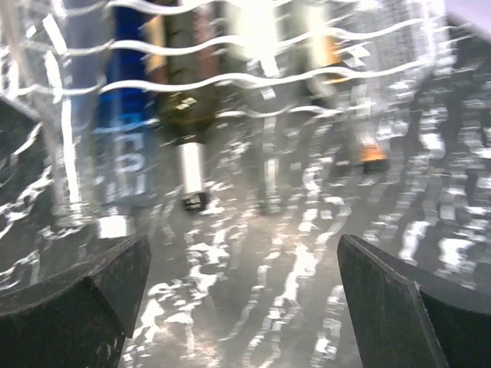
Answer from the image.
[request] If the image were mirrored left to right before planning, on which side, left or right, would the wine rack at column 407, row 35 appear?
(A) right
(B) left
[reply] B
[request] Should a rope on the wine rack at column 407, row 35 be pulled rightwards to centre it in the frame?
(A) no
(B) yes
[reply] A
